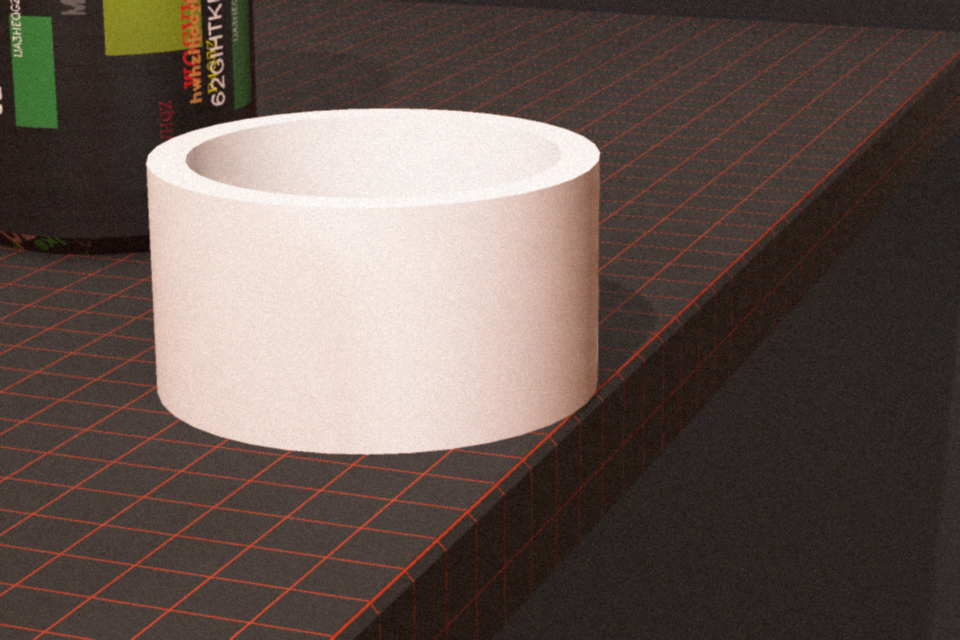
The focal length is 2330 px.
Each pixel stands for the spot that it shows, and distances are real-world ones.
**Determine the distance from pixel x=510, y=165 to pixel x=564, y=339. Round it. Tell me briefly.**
Around 2 inches.

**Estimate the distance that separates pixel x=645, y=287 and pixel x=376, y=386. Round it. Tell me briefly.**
Roughly 5 inches.

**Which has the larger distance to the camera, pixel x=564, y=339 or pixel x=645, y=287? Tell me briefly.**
Looks like pixel x=645, y=287.

